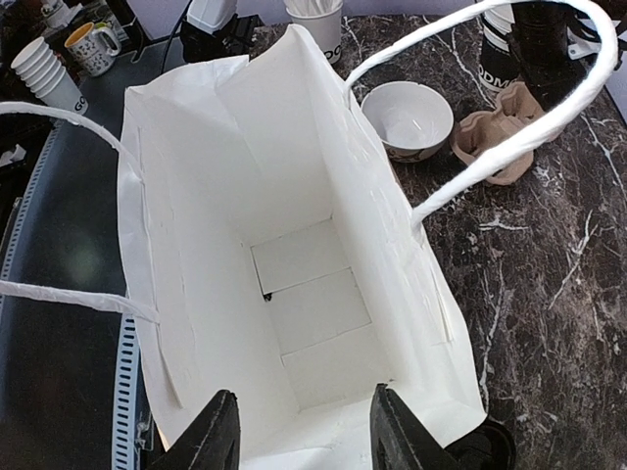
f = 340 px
Query: Which is nearer to us in this shot, point 134,137 or the white bowl at 407,117?
Result: point 134,137
Query: distance from camera to point 43,57? In mm, please. Leave out the unit.
Result: 449
Query: quick check: point 419,67 or point 262,108 closer to cam?
Result: point 262,108
Query: Tell me which of point 143,103 and point 112,235 sits nearer to the lens.
Result: point 143,103
Query: How far into the scene is point 594,238, counting from the camera? In mm, please. Leave out the unit.
Result: 339
Query: distance point 594,238 and the white bowl at 407,117
In mm, please. Leave out the unit.
Result: 314
